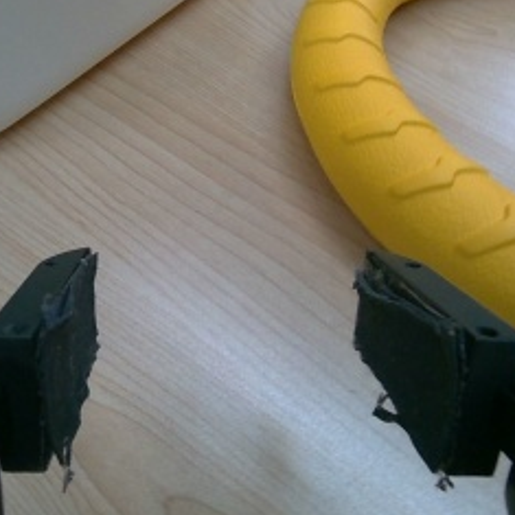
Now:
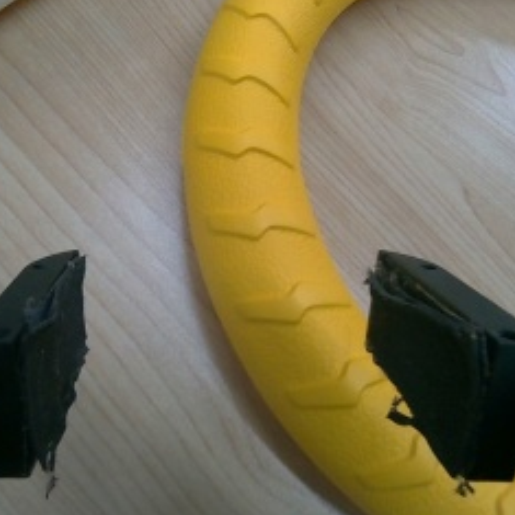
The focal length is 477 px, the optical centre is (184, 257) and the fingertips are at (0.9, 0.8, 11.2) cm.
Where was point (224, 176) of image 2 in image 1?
[349, 99]
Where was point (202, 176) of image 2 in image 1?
[328, 107]
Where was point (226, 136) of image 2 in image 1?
[343, 74]
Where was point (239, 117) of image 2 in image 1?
[349, 61]
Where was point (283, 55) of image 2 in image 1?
[368, 23]
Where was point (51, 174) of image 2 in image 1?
[181, 153]
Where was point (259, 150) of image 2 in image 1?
[374, 77]
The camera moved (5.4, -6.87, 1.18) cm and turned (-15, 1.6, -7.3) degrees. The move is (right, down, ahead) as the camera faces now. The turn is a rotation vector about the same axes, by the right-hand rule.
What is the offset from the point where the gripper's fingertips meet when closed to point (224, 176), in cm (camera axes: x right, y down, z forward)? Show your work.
Same point in image 1: (349, 99)
Lens distortion: small
With the camera's turn undone = (349, 99) rotated by (15, -1.6, 7.3) degrees = (384, -28)
Parallax in y = -28 - 176 = -204 px
Pixels from centre = -28 - 257 = -285 px
Depth = (focal length * move down - pixels from centre * move ahead) / parallax = (477 * (-6.87) - (-285) * 1.18) / (-204) = (-3276.99 - (-336.3)) / (-204) = -2940.69 / (-204) = 14.4 cm
Right of the camera = (x - centre x) * depth / focal length = (224 - 184) * 14.4 / 477 = 1.2 cm
Down from the camera = (y - centre y) * depth / focal length = (176 - 257) * 14.4 / 477 = -2.4 cm
From the fingertips = (right, down, depth) - fingertips = (1.2, -2.4, 14.4) - (0.9, 0.8, 11.2) = (0.3, -3.2, 3.2) cm
Would closing now pinch that exact spot? no
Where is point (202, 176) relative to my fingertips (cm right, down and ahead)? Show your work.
Same point in image 1: (328, 107)
Lens distortion: small
With the camera's turn undone = (328, 107) rotated by (15, -1.6, 7.3) degrees = (359, -21)
Parallax in y = -21 - 176 = -197 px
Pixels from centre = -21 - 257 = -278 px
Depth = (focal length * move down - pixels from centre * move ahead) / parallax = (477 * (-6.87) - (-278) * 1.18) / (-197) = (-3276.99 - (-328.04)) / (-197) = -2948.95 / (-197) = 15.0 cm
Right of the camera = (x - centre x) * depth / focal length = (202 - 184) * 15.0 / 477 = 0.6 cm
Down from the camera = (y - centre y) * depth / focal length = (176 - 257) * 15.0 / 477 = -2.5 cm
From the fingertips = (right, down, depth) - fingertips = (0.6, -2.5, 15.0) - (0.9, 0.8, 11.2) = (-0.3, -3.3, 3.8) cm
Would closing now pinch that exact spot? no
